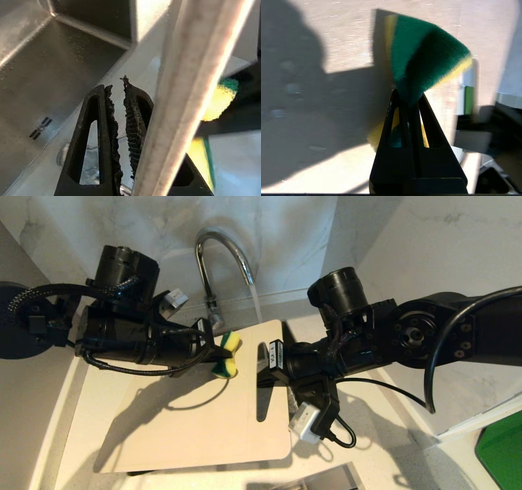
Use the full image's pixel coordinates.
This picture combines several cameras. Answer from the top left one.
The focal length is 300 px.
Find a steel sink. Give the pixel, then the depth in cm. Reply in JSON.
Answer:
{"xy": [2, 114], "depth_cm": 52.8}

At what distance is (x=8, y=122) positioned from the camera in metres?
0.520

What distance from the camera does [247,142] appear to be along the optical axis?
60.9cm

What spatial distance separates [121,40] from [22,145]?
291mm

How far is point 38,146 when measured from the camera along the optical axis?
499 mm

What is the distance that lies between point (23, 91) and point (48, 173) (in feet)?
0.556

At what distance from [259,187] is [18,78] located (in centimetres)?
49.8

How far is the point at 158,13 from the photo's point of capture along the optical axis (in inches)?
24.94

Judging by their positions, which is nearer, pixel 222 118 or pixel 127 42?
pixel 222 118

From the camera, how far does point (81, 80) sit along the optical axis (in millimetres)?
573

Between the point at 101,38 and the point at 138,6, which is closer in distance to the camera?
the point at 138,6

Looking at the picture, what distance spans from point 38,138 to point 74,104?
0.092 m

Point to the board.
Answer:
(199, 53)

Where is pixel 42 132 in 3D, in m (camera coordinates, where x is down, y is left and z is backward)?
(0.062, 0.158, -0.512)

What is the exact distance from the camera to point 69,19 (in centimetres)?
64.8

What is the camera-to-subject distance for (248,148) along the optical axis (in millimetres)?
601

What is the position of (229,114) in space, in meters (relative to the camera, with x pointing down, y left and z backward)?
(0.009, -0.051, -0.164)

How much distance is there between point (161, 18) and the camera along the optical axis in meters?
0.660

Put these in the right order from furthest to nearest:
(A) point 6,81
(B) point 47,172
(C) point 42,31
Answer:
1. (C) point 42,31
2. (A) point 6,81
3. (B) point 47,172
